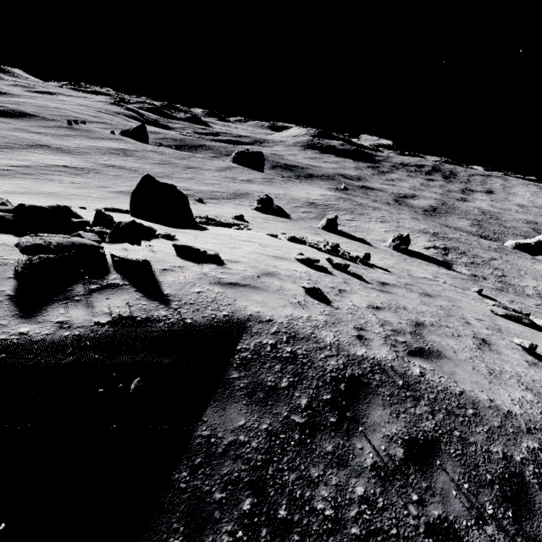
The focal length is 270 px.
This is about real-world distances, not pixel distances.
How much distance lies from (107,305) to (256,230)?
1813cm

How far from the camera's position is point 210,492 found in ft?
8.44

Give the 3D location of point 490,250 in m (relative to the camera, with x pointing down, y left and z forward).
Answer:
(-3.40, -36.06, 44.47)

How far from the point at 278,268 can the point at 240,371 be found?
483 centimetres

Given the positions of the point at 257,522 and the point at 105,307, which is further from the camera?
the point at 105,307

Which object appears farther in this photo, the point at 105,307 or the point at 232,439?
the point at 105,307

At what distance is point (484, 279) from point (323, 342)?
105 feet

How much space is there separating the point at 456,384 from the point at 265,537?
3933mm

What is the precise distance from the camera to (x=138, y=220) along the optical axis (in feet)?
42.0

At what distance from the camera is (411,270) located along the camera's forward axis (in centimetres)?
2161

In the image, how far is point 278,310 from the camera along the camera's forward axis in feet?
17.0

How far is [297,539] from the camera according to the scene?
2.45m

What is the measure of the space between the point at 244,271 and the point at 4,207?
19.4 feet

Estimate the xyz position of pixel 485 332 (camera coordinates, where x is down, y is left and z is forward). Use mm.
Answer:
(1899, -6641, 8383)

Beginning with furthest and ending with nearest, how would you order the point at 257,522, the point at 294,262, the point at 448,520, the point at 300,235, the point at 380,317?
1. the point at 300,235
2. the point at 294,262
3. the point at 380,317
4. the point at 448,520
5. the point at 257,522

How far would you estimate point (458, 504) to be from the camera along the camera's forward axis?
3033 millimetres

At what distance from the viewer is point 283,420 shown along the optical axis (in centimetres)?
333

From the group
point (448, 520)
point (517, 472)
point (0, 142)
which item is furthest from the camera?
point (0, 142)

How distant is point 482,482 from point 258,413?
2.85 m

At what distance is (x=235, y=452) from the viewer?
9.53 ft

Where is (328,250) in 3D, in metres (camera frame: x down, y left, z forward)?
(-1.18, -3.26, 15.45)

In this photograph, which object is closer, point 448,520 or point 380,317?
point 448,520

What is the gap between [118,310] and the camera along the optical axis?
391cm
